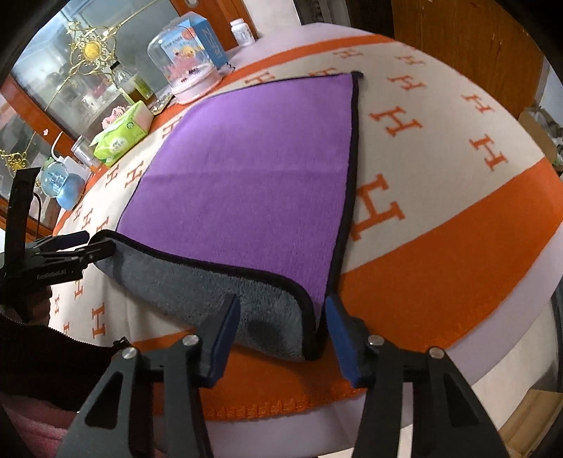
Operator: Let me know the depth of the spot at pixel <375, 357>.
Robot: Close to 68 millimeters.
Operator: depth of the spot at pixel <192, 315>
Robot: Looks like 151 millimeters.
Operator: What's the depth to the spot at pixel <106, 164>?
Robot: Depth: 340 millimeters.
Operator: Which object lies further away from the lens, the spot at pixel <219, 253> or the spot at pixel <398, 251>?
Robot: The spot at pixel <219, 253> is more distant.
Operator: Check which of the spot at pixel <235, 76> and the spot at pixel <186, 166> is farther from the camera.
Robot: That would be the spot at pixel <235, 76>.
